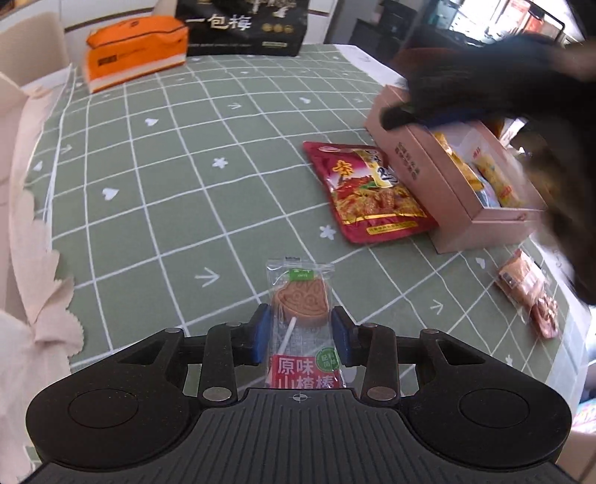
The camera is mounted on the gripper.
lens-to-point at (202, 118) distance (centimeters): 26.4
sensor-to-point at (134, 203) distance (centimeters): 18.8
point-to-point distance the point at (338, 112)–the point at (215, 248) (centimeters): 26.1
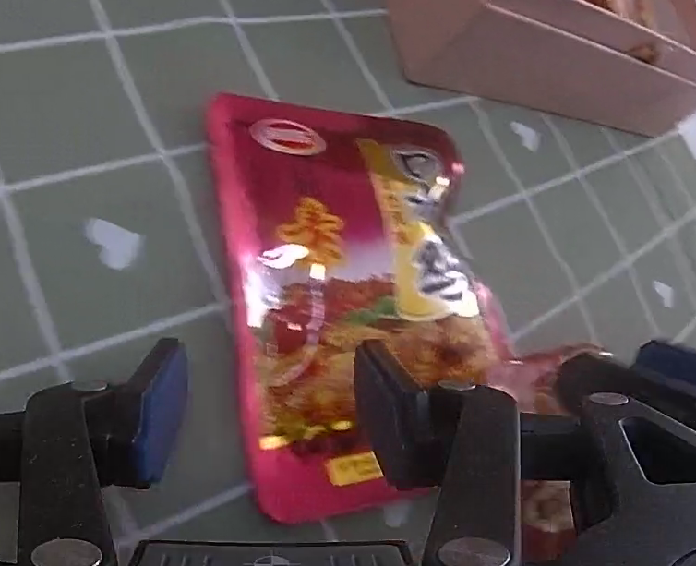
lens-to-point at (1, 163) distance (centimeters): 16.8
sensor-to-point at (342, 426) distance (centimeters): 18.6
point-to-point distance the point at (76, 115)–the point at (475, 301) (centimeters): 13.8
